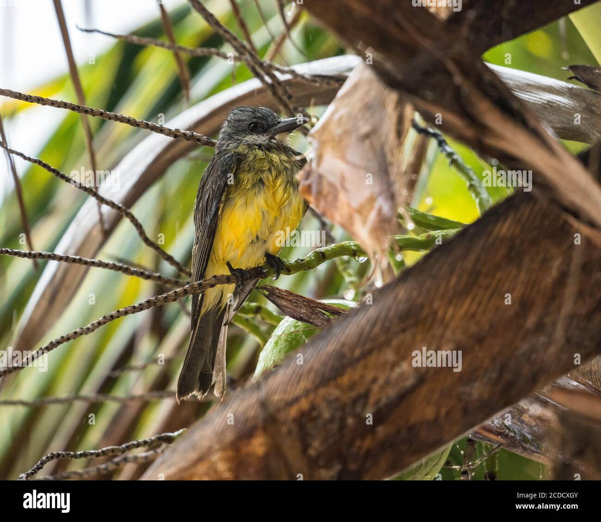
1. Can you tell how far the perched bird is from the camera?
58.5 centimetres.
2. Along the viewing direction, how far away is pixel (576, 302)?
30.5 centimetres.
3. How far from the camera would you say pixel (520, 216) is?
30.6 centimetres.
4. camera to pixel (396, 400) distance pls
30.8 centimetres.
5. Pixel (128, 287) closer than 130 centimetres to the lens?
Yep.
6. Tell me the distance between pixel (396, 400) and pixel (576, 302).
6.6 centimetres.
